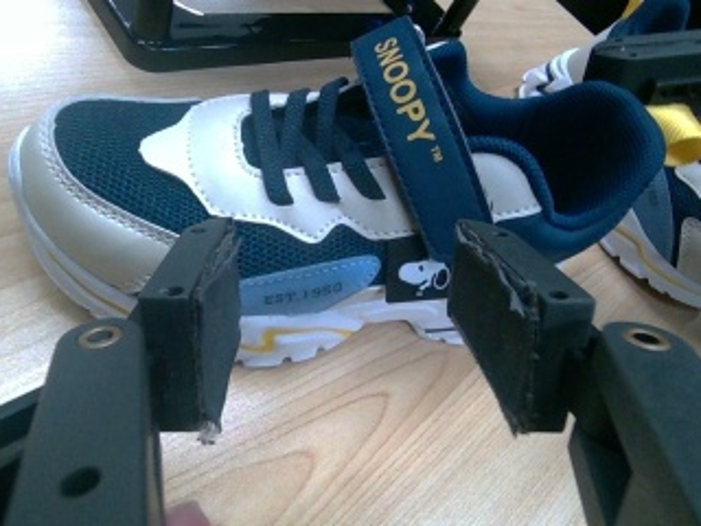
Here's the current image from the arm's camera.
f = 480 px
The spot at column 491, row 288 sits 0.091 metres from the camera.
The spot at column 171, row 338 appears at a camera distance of 0.074 metres.
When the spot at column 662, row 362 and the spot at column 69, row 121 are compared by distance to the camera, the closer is the spot at column 662, row 362.
